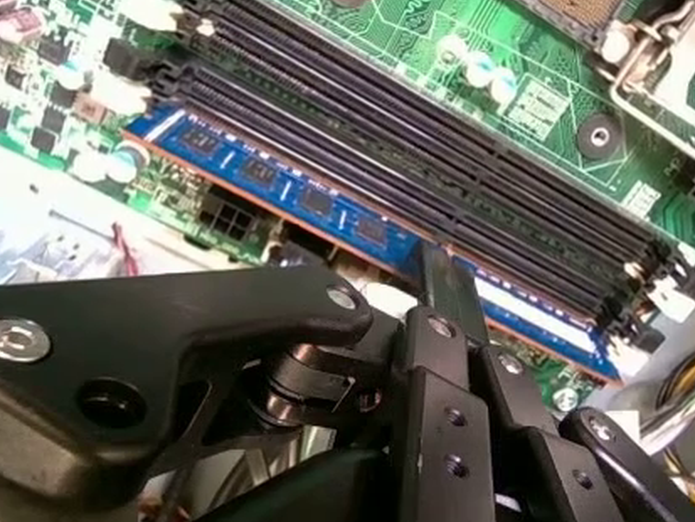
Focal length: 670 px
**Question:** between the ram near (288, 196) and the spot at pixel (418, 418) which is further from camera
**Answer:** Looks like the ram near (288, 196).

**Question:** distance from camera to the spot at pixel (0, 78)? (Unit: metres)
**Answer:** Roughly 0.178 metres.

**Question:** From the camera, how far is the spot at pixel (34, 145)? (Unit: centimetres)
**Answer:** Its depth is about 18.5 centimetres.

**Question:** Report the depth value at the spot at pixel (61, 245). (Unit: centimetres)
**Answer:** Looks like 19.9 centimetres.

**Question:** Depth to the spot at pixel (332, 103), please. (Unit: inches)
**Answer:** About 6.7 inches.

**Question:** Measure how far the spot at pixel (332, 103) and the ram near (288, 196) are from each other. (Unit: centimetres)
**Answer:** 2.8 centimetres

